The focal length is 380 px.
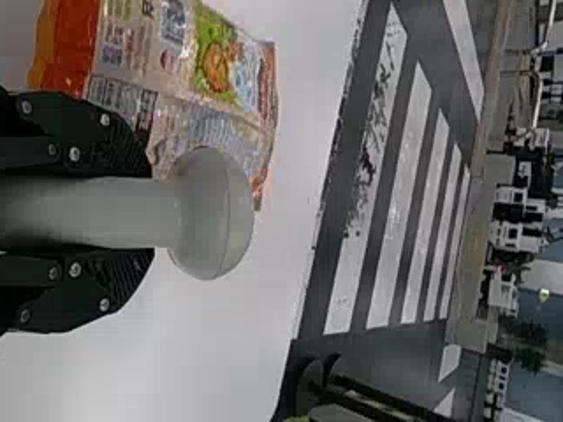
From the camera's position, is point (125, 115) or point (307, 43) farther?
point (307, 43)

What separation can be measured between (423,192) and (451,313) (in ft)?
9.855

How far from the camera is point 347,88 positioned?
223.2 cm

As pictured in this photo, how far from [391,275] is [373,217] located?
2.533 ft

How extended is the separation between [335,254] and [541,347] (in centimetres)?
1304.8

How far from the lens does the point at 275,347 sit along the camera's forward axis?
522 millimetres

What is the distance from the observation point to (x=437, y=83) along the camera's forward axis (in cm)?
378.6

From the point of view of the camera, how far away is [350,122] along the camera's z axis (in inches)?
91.74

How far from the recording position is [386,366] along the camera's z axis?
11.625 ft

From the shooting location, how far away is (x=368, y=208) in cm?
272.9

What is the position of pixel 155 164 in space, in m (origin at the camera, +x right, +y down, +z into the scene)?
(-0.087, -0.032, 0.263)

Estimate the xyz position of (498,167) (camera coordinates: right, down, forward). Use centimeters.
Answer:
(340.8, -67.8, 605.1)

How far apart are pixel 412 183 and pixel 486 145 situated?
3.317m

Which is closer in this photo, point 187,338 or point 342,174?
point 187,338

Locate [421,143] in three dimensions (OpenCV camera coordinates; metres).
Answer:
(1.303, -0.633, 3.589)

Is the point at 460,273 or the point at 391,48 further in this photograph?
the point at 460,273

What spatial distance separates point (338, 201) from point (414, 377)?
3219 millimetres

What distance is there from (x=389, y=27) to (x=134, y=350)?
2.835 metres

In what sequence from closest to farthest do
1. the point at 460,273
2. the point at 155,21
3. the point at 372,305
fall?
the point at 155,21 → the point at 372,305 → the point at 460,273

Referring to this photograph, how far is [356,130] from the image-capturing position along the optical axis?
7.902 feet

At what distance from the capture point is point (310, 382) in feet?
7.215

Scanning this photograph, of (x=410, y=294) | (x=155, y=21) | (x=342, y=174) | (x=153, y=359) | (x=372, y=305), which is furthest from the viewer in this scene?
(x=410, y=294)

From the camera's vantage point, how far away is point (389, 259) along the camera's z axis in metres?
3.229
